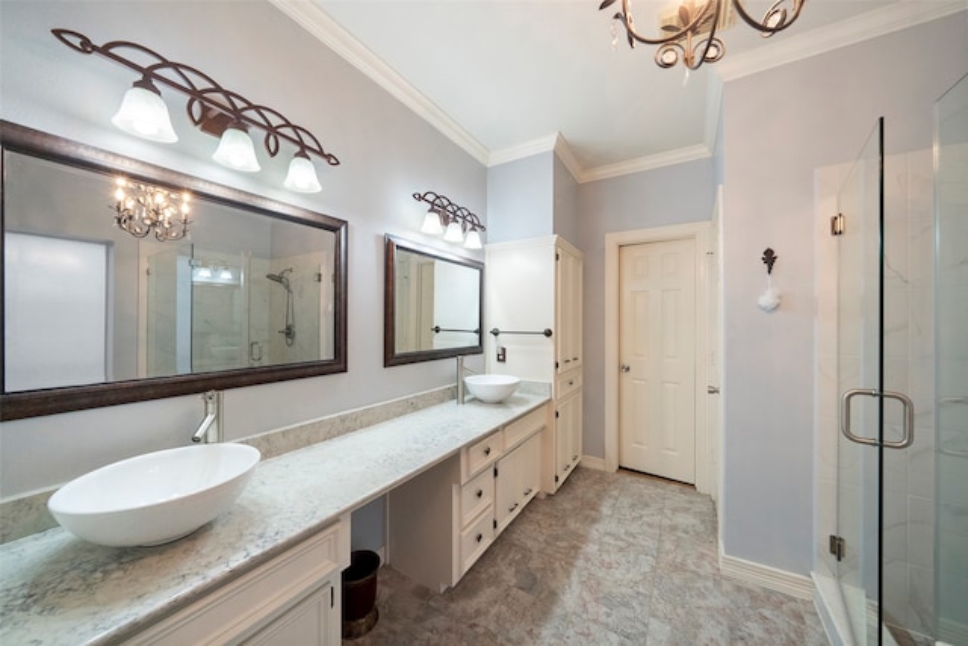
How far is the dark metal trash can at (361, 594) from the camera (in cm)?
142.3
